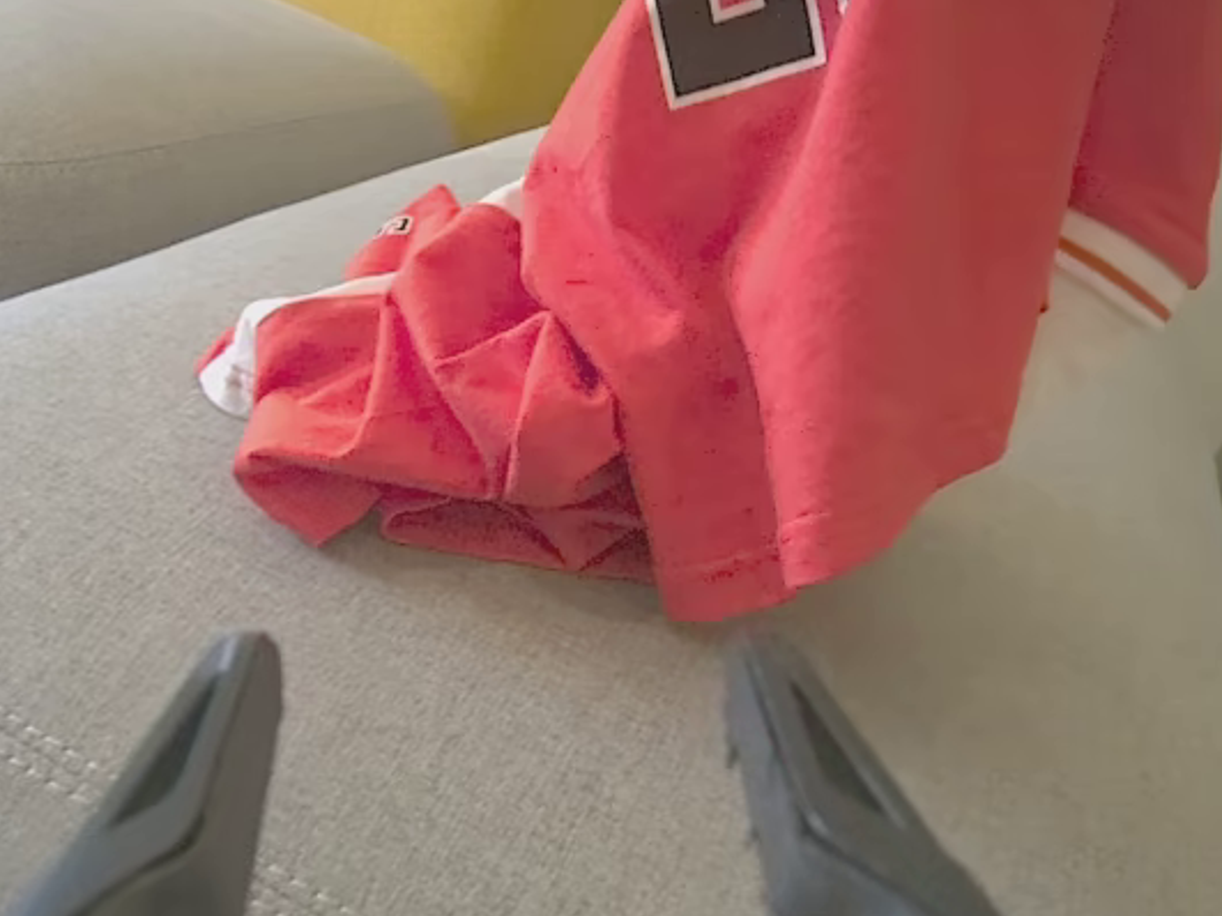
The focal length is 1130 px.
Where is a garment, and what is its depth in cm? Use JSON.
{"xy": [657, 367], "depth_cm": 29.4}
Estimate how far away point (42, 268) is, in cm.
61.2
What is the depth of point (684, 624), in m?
0.330
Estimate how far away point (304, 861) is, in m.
0.267
